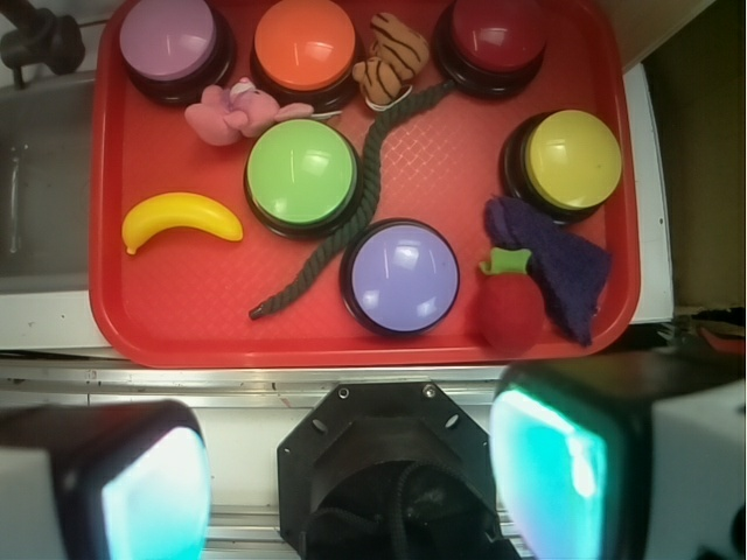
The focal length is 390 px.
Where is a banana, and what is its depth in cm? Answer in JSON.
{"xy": [180, 218], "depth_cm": 26.6}
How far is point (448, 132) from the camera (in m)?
0.281
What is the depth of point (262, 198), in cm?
24.8
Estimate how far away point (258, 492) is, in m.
0.276
